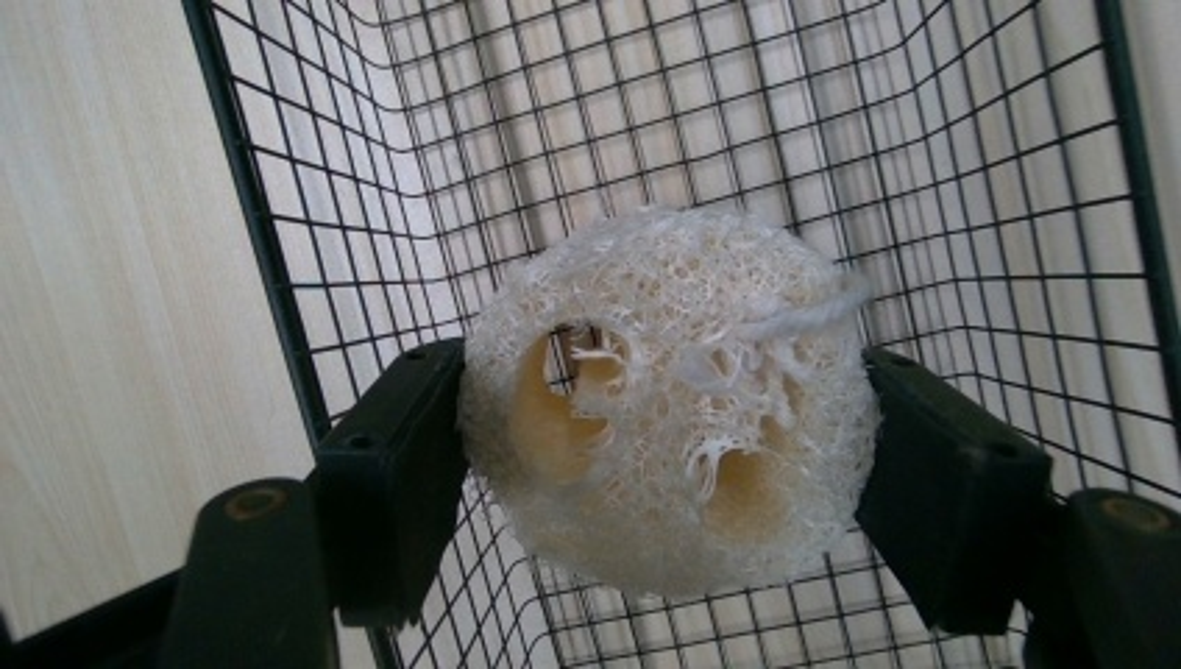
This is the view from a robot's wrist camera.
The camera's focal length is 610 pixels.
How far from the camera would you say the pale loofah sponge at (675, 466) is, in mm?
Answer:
Maybe 73 mm.
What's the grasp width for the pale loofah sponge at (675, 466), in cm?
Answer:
Around 5.4 cm across.
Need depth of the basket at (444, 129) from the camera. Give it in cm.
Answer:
Its depth is about 18.4 cm.
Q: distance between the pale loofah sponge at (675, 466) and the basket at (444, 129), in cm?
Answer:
Best guess: 14.6 cm.
